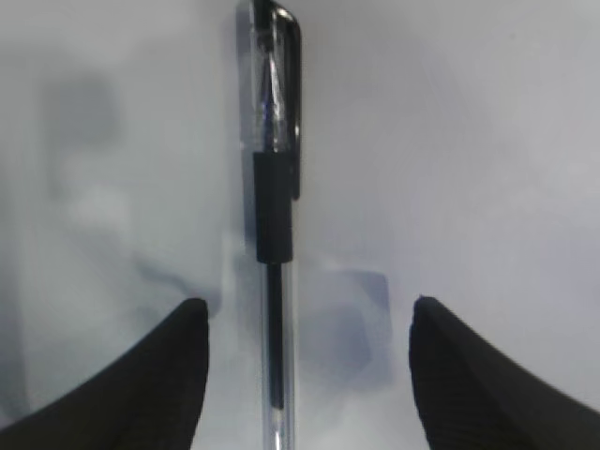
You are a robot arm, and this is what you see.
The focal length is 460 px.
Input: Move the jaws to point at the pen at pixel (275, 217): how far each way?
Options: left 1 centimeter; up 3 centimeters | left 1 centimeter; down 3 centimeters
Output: left 1 centimeter; up 3 centimeters
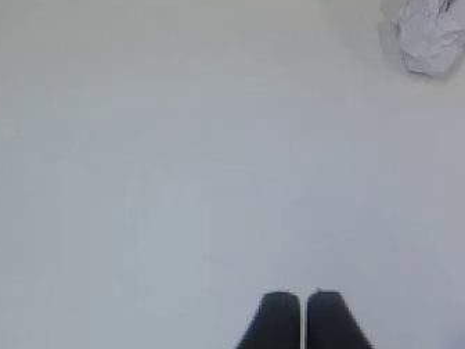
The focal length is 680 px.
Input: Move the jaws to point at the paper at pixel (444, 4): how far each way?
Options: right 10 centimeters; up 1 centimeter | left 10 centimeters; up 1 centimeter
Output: right 10 centimeters; up 1 centimeter
